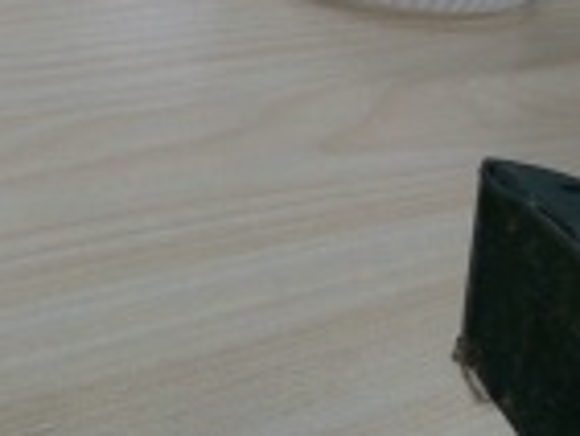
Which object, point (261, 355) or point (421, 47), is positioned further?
point (421, 47)

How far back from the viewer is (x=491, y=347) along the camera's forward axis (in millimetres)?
100

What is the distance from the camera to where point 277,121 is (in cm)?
24.8

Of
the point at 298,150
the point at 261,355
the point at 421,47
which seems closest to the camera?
the point at 261,355

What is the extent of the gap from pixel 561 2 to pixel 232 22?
5.90 inches

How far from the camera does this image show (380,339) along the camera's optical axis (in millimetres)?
190

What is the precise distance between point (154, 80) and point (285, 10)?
74mm

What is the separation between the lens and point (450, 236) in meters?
0.225

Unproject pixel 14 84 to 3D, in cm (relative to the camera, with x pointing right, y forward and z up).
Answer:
(-7.5, 23.2, 3.6)

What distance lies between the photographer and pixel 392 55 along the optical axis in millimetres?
296

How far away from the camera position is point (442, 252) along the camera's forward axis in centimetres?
21.9

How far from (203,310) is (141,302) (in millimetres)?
13

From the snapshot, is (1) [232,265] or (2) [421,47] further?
(2) [421,47]

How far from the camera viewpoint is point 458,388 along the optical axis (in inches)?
7.27

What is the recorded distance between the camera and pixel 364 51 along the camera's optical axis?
294 mm

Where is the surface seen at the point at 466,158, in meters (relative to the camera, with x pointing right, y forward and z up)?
(0.047, 0.256, 0.017)

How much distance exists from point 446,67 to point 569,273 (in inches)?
8.67

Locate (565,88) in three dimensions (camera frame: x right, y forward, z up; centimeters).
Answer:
(8.8, 30.6, 4.3)

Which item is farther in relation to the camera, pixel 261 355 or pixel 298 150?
pixel 298 150

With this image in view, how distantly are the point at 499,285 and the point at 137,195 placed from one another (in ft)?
0.407

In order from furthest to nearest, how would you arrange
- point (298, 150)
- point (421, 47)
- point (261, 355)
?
point (421, 47) → point (298, 150) → point (261, 355)

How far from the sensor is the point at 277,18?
30.0 centimetres

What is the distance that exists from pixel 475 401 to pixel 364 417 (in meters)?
0.025
